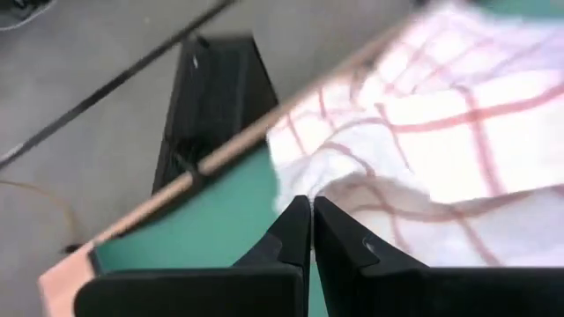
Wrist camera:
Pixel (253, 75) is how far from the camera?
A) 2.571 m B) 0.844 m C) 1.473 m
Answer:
B
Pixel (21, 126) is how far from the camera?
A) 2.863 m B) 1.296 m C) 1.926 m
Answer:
C
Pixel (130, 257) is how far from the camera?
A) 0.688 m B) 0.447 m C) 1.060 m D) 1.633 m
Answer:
B
